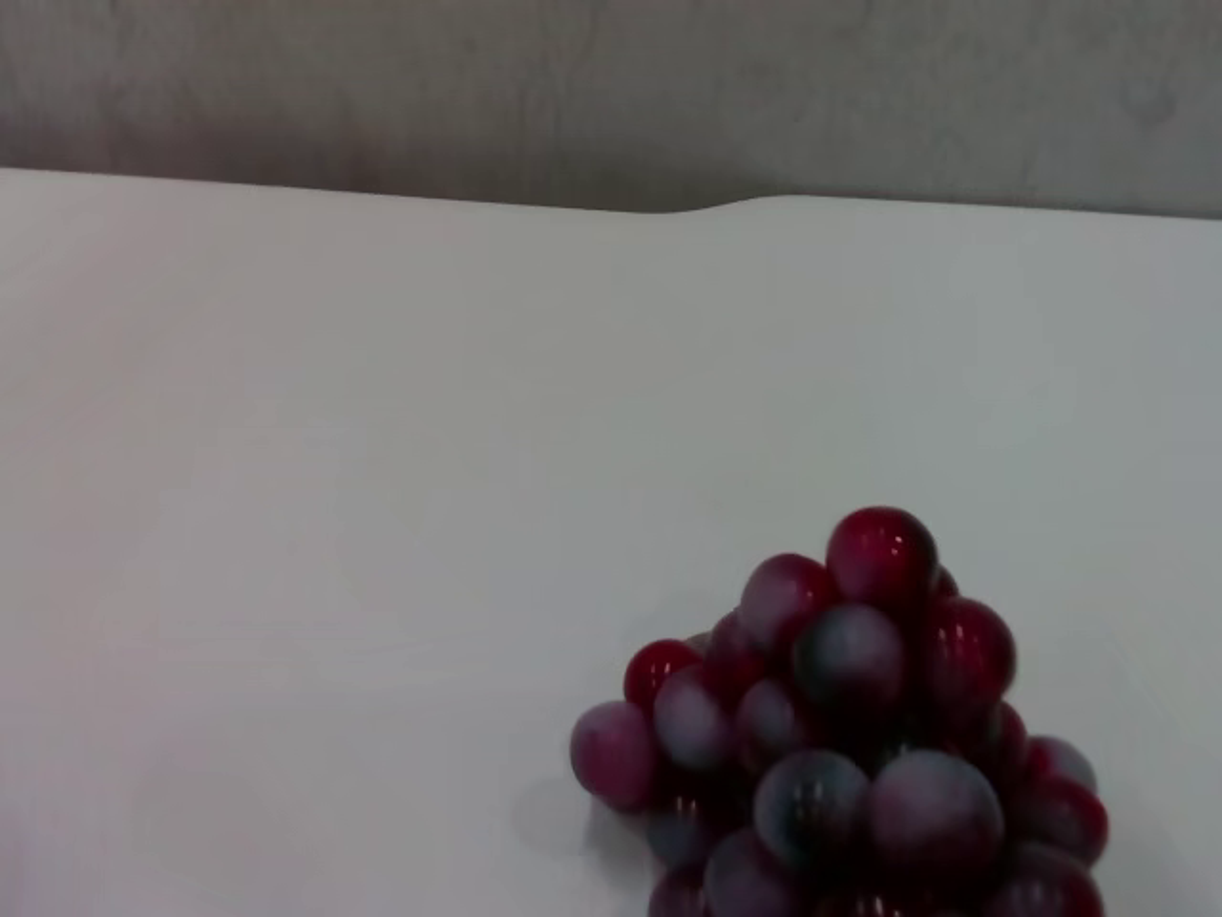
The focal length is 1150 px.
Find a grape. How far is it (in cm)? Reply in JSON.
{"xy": [613, 755], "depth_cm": 22.7}
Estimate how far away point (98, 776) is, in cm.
25.4
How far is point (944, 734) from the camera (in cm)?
20.4
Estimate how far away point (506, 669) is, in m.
0.276
